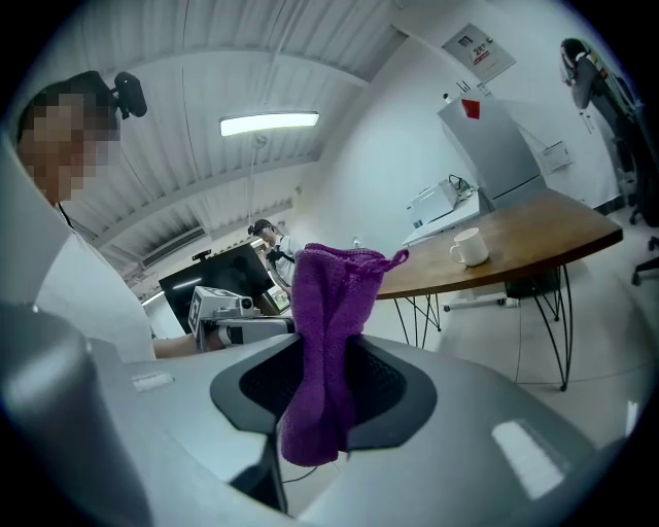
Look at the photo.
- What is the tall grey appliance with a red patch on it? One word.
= Refrigerator
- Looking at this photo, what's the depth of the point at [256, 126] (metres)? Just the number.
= 1.27
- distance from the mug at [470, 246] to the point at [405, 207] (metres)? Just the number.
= 2.11
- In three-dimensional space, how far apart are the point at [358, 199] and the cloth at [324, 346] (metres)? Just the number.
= 2.97
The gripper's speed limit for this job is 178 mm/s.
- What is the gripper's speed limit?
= The gripper's speed limit is 178 mm/s.
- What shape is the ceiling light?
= A long, narrow rectangle
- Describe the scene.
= A bright room with white walls and a ribbed ceiling is seen through a wide-angle lens. A purple cloth hangs in front of the camera, with a wooden table holding a white mug on the right. Two people are on the left side, along with a large dark screen.
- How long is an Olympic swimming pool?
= 50 metres
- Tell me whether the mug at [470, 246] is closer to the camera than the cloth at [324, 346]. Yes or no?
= no
